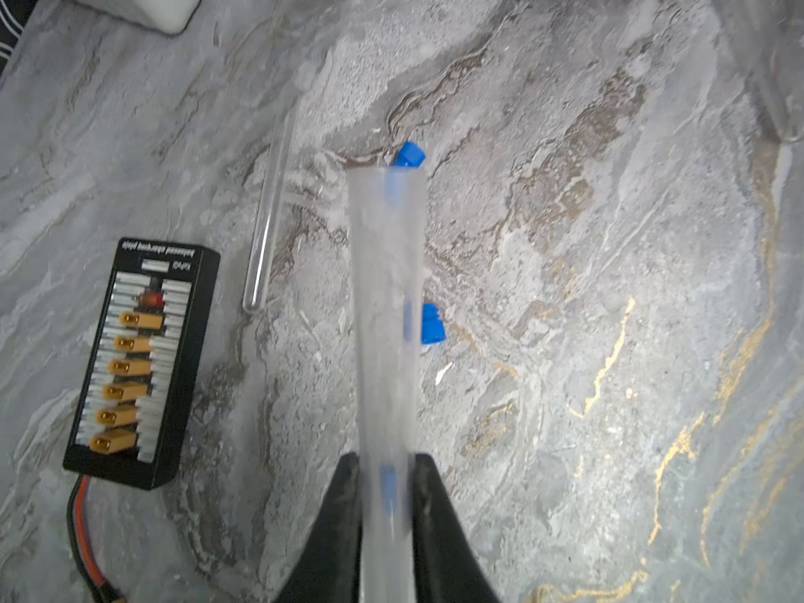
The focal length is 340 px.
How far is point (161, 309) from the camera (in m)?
0.220
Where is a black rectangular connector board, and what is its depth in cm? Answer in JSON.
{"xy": [126, 438], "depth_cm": 20.6}
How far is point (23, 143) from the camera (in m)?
0.292
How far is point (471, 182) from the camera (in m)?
0.215
